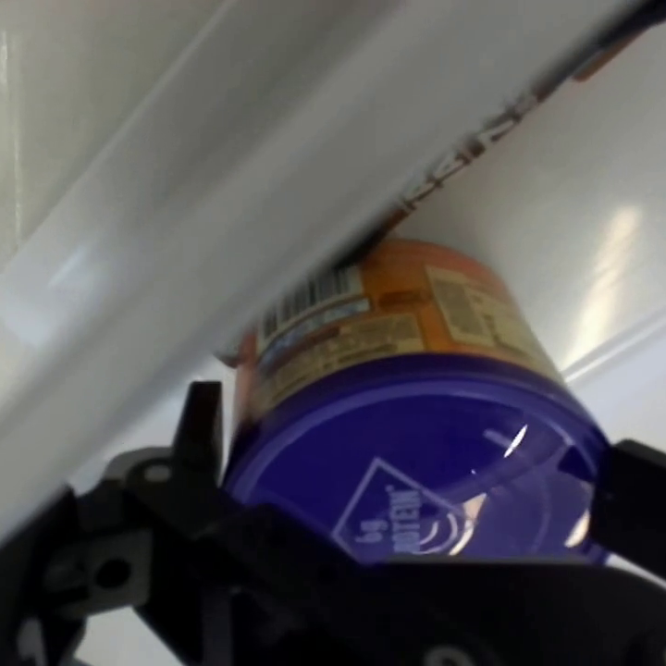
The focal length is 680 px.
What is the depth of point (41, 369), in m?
0.224
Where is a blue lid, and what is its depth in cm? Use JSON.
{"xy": [430, 454], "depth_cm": 14.7}
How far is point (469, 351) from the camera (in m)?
0.145
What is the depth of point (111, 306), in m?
0.210
